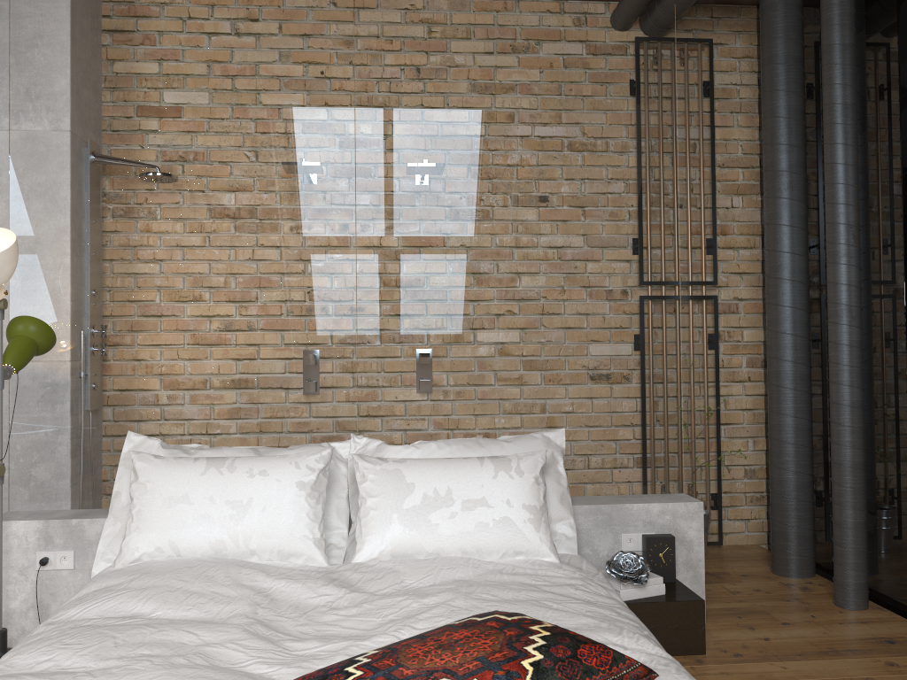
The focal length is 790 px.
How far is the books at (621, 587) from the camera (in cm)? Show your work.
Opposite edges: (606, 580), (664, 582)
Actual size ≈ 21.9 cm
Size in pixels = √((664 − 606)² + (582 − 580)²) = 58 px
Distance from the camera = focal length × actual size / size in pixels = 790 × 21.9 / 58 = 298.3 cm
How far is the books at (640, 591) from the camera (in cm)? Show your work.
Opposite edges: (620, 594), (665, 586)
Actual size ≈ 17.4 cm
Size in pixels = √((665 − 620)² + (594 − 586)²) = 46 px
Distance from the camera = focal length × actual size / size in pixels = 790 × 17.4 / 46 = 298.8 cm
